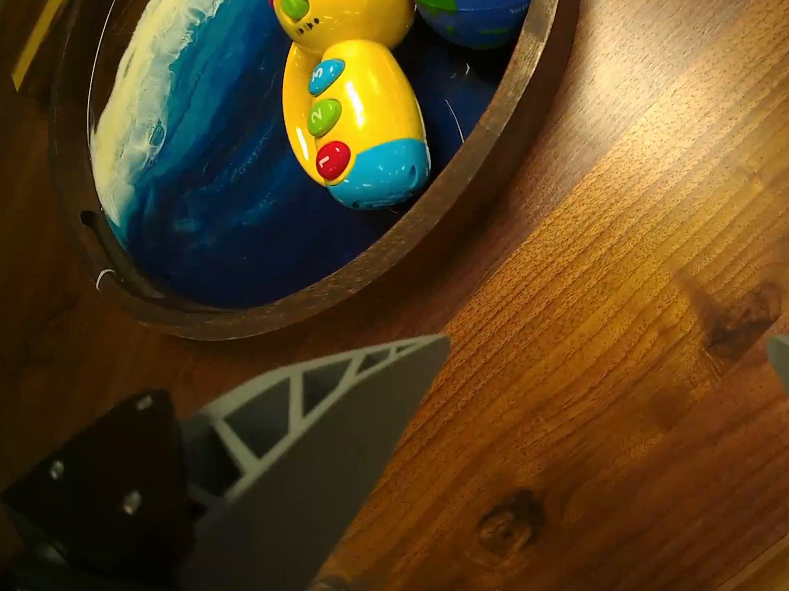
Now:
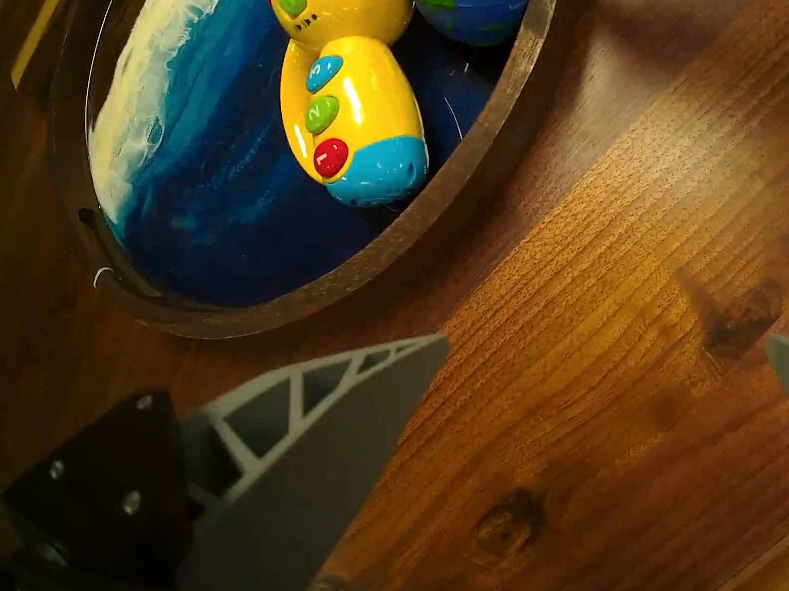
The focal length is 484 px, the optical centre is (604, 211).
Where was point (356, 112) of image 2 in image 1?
[358, 115]
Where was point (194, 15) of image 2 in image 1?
[195, 18]
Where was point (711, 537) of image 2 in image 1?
[711, 537]
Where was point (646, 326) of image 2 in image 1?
[647, 327]
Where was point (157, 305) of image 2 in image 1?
[159, 307]
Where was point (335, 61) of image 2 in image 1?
[338, 64]
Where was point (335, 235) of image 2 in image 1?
[337, 237]
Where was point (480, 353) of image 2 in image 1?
[481, 354]
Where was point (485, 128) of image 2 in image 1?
[486, 131]
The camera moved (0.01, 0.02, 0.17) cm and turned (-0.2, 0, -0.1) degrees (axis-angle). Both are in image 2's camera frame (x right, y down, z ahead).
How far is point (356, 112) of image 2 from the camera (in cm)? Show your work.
Match in image 1: (358, 115)
Lens distortion: too large to triangulate
Estimated depth: about 21.4 cm
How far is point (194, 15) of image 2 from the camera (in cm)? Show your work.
Match in image 1: (195, 18)
Lens distortion: too large to triangulate
Estimated depth: about 29.9 cm
